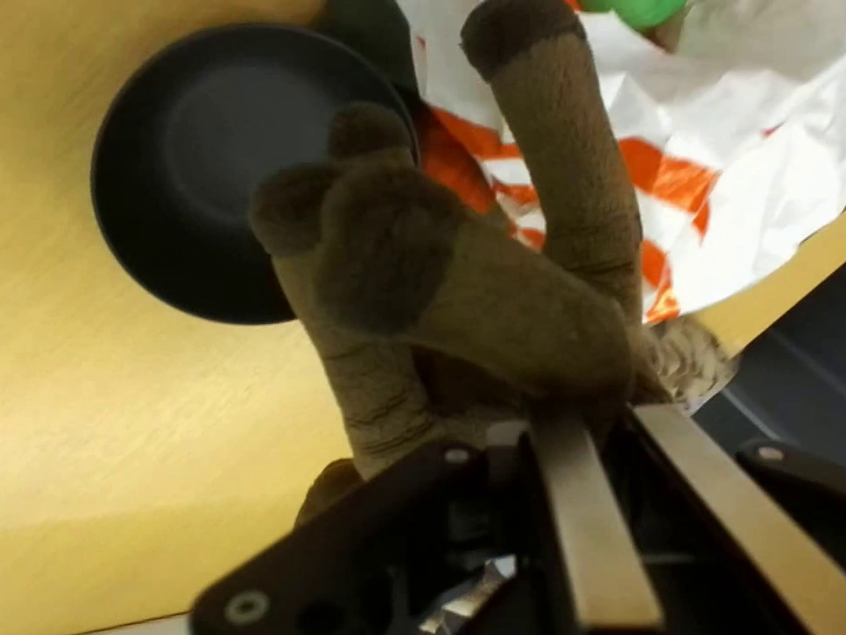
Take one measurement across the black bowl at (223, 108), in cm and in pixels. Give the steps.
Real size ≈ 16.3 cm
Opposite edges: (148, 290), (321, 35)
Size in pixels = √((321 − 148)² + (290 − 35)²) = 308 px
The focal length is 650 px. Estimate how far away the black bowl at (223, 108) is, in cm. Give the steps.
Depth = focal length × real size / size in pixels = 650 × 16.3 / 308 = 34.4 cm
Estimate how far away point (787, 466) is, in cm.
11.7
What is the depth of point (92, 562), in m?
0.549
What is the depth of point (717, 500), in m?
0.099
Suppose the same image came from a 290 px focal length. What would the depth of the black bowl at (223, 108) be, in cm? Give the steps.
Depth = focal length × real size / size in pixels = 290 × 16.3 / 308 = 15.3 cm
